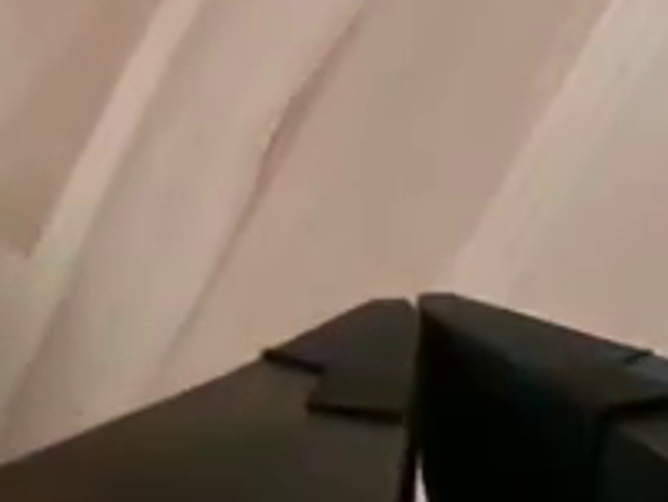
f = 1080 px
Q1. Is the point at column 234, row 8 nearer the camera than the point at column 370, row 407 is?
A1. no

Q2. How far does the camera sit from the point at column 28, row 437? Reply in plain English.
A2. The distance from the camera to the point at column 28, row 437 comes out to 275 mm.

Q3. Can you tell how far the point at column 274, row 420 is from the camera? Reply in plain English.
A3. The camera depth at the point at column 274, row 420 is 71 mm.

